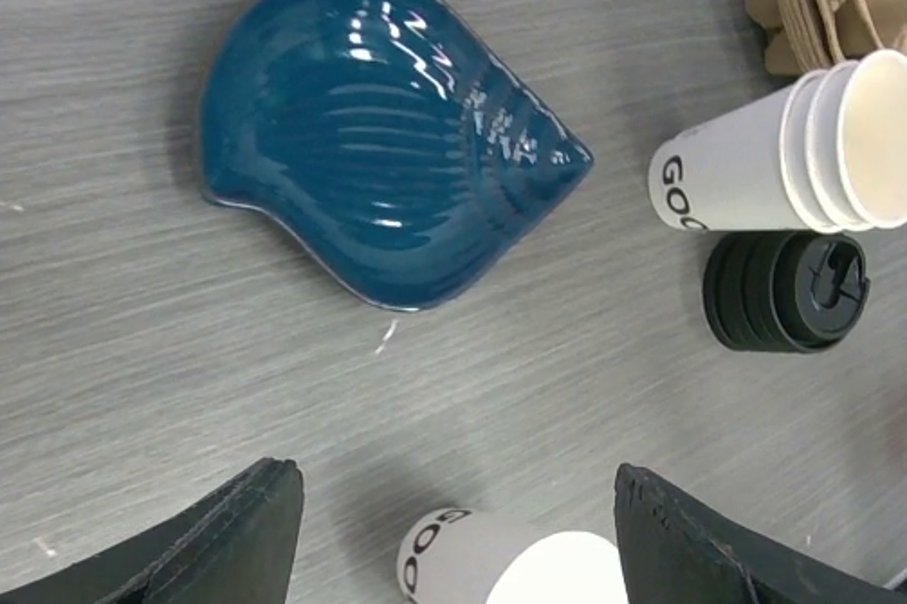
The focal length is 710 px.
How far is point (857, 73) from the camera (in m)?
0.34
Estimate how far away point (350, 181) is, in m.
0.35
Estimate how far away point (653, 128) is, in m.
0.47
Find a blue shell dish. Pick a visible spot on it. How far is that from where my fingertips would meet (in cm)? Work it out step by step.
Where the fingertips would meet: at (454, 471), depth ≈ 14.9 cm
Blue shell dish: at (363, 119), depth ≈ 35.0 cm
Forward = object depth - fingertip depth = 35.0 - 14.9 = 20.1 cm
Right of the fingertips ≈ -5.0 cm
Down from the fingertips ≈ -14.9 cm
Distance = √(forward² + right² + down²) = √(20.1² + (-5.0)² + (-14.9)²) = 25.5 cm
